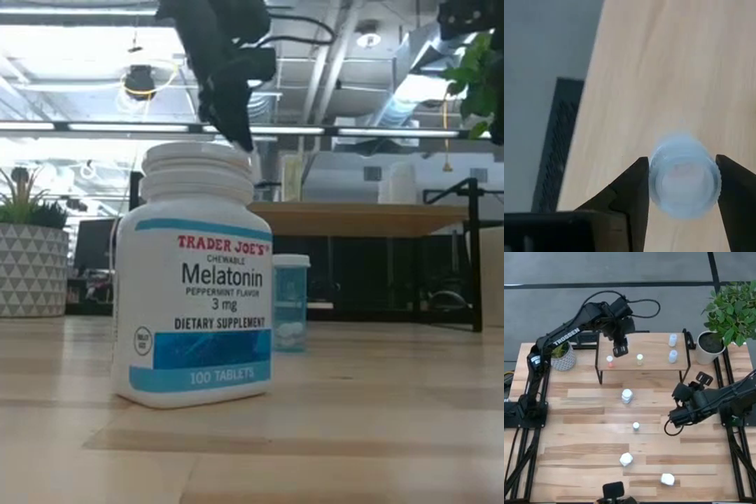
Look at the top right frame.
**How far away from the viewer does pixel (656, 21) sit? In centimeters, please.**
20.7 centimeters.

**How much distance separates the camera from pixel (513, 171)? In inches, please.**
Roughly 51.7 inches.

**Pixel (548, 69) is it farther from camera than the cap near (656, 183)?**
yes

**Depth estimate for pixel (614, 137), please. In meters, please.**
Estimated at 0.206 meters.

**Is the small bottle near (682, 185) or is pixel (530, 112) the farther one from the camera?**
It would be pixel (530, 112).

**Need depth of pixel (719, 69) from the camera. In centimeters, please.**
Around 18.7 centimeters.

